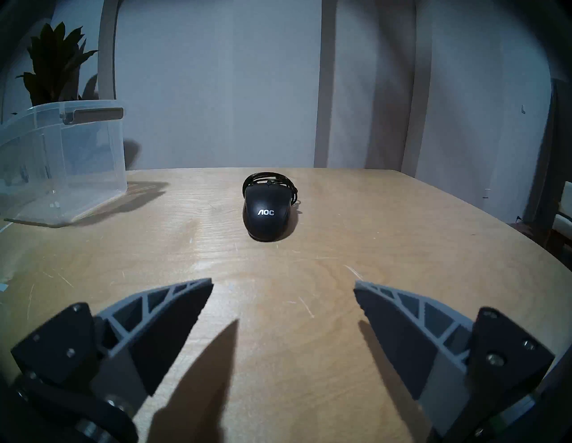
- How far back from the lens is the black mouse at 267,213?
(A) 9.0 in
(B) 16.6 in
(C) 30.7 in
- A
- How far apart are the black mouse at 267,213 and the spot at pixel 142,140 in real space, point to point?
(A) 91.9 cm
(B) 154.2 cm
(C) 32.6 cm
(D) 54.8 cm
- B
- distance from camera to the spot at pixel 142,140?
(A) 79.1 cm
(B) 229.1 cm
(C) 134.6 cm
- C
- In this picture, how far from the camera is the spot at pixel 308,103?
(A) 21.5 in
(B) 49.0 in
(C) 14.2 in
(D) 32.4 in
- B
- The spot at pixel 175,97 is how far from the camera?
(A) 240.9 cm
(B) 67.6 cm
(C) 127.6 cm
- C
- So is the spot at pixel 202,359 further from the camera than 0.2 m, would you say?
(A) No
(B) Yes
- A
